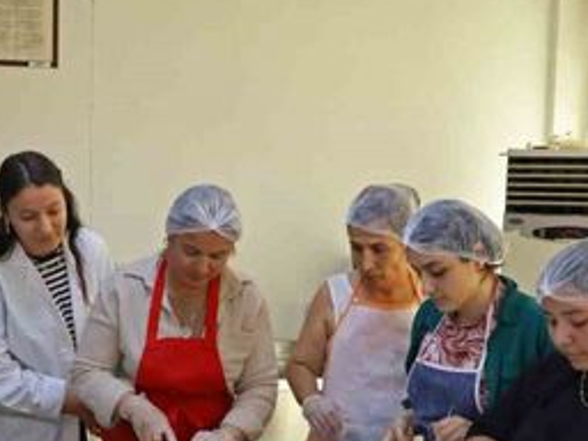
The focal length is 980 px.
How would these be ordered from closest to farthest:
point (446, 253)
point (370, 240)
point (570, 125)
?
1. point (446, 253)
2. point (370, 240)
3. point (570, 125)

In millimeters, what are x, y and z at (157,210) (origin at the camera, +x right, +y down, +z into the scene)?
(-531, -39, 3799)

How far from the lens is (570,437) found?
173 cm

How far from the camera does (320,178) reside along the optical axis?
4006 mm

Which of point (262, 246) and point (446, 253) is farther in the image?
point (262, 246)

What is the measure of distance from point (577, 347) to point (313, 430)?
0.90 meters

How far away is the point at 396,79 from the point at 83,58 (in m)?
1.27

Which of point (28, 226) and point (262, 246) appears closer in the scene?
point (28, 226)

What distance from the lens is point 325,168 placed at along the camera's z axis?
401 centimetres

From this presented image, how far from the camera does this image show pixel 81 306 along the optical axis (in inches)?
106

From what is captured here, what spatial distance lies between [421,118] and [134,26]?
1.24 metres

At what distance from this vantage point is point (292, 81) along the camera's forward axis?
3.97m

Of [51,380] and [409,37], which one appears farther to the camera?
[409,37]

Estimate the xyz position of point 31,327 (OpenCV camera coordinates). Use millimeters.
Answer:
(-709, 288, 2614)

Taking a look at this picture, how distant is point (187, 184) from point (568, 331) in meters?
2.33

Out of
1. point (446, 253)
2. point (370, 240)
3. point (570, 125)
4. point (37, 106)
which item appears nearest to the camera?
point (446, 253)

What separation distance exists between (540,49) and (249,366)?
2517 millimetres

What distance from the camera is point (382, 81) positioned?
13.4 feet

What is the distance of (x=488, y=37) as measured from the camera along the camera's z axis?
4.22 m

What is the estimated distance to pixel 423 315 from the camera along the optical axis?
2226 millimetres

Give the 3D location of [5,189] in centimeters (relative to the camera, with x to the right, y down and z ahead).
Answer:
(-77, -8, 261)

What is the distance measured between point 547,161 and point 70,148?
1809 millimetres

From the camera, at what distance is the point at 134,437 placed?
2.26m
